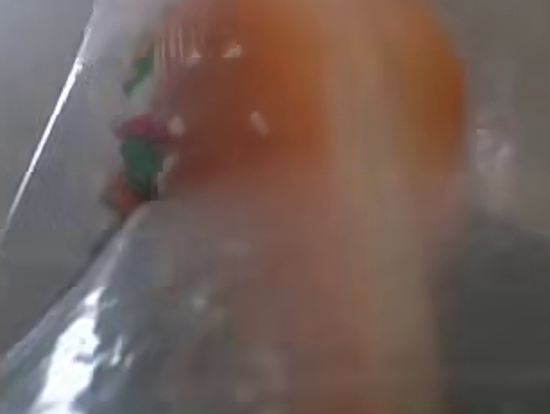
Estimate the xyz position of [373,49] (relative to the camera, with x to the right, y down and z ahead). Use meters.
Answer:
(0.017, -0.027, 0.121)

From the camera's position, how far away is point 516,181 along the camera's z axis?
0.195 meters

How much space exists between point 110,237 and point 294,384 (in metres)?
0.072

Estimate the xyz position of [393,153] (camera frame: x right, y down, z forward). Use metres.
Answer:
(0.021, -0.010, 0.129)

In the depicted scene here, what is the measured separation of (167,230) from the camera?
0.146 m

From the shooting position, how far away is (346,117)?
4.74 inches

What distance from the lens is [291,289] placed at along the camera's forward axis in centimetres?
12.3

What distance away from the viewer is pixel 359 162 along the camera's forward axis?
0.120 meters

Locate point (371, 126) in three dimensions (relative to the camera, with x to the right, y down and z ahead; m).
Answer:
(0.016, -0.014, 0.121)

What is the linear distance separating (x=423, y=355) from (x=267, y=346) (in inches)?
1.08

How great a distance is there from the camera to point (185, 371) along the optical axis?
0.432 feet

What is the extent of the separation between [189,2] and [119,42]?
12.5cm

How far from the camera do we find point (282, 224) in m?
0.126

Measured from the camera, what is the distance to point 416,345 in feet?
0.365

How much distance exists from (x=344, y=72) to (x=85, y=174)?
0.609 feet

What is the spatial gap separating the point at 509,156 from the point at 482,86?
0.021 meters

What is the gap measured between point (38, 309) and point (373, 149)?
8.89 inches

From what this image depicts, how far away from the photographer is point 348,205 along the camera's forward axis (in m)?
0.119
